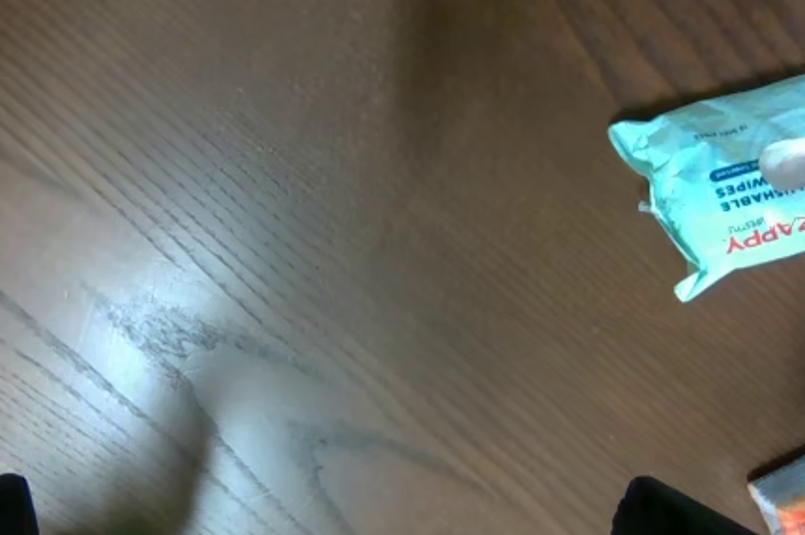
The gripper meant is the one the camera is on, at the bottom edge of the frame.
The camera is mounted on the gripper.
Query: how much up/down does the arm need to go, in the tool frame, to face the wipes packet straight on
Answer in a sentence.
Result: For the arm to point straight at the wipes packet, its up/down shift in the gripper's own frame is 14 mm up.
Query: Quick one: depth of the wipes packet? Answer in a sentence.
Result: In this image, the depth of the wipes packet is roughly 239 mm.
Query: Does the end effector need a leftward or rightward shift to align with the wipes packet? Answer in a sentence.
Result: In the photo, the wipes packet is found to the right of the gripper.
